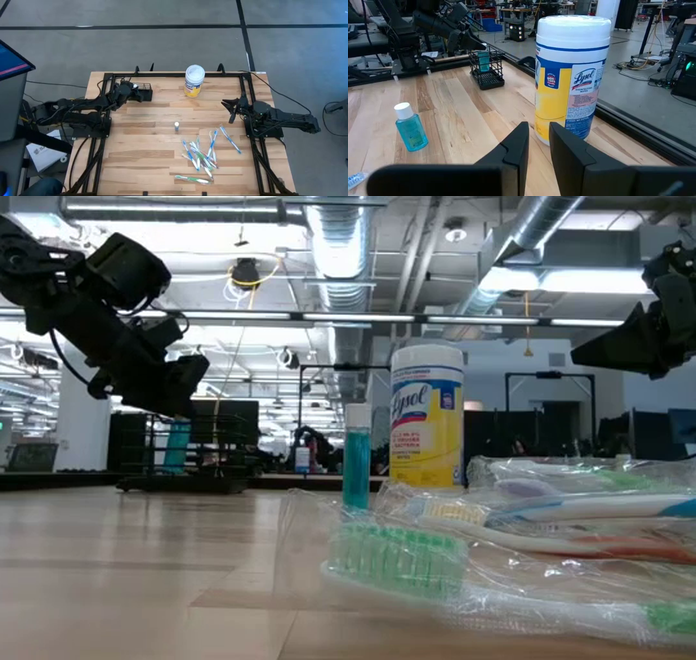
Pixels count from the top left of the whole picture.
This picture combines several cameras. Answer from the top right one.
gripper has to go left to reach the white-lidded yellow tub at (572, 76)? Yes or no?
no

is the white cap at (403, 111) on the gripper's right side
Yes or no?
no

From this vantage point, how far off is the white-lidded yellow tub at (572, 76)?
about 0.245 m

How far is the white cap at (403, 111) from me, looking through this camera?
about 0.282 m

